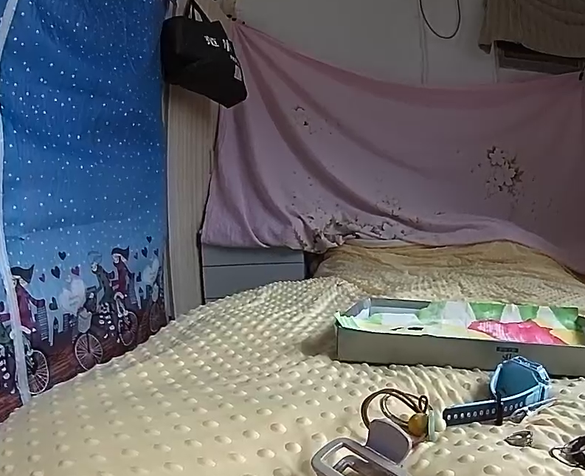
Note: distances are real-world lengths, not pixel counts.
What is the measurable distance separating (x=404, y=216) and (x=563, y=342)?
1214 millimetres

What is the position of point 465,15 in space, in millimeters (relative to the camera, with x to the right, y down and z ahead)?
(784, -1175, 1986)

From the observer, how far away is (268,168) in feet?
6.21

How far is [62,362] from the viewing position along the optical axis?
2.950ft

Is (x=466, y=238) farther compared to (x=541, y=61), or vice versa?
(x=541, y=61)

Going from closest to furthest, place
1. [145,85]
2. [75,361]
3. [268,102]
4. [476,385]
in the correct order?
[476,385] < [75,361] < [145,85] < [268,102]

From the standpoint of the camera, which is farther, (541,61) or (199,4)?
(541,61)

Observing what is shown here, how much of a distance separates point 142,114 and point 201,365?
41.84 inches

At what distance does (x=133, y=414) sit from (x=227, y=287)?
4.862 ft

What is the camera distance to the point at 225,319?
624 millimetres

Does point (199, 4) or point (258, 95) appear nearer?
point (199, 4)

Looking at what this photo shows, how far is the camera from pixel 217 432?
295 mm

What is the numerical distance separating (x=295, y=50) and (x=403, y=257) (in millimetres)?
1207

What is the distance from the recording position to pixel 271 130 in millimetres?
2000

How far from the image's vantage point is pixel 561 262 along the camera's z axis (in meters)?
1.48

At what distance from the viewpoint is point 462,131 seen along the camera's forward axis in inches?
77.58

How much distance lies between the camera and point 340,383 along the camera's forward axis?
39.2 centimetres

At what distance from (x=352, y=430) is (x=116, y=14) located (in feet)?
4.37

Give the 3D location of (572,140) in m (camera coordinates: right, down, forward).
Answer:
(1.267, -0.543, 1.833)

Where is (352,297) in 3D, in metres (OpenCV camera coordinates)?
(0.112, 0.111, 0.836)

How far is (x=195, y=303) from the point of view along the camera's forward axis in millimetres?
1775

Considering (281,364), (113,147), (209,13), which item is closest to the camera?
(281,364)

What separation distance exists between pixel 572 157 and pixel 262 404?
2.05 metres
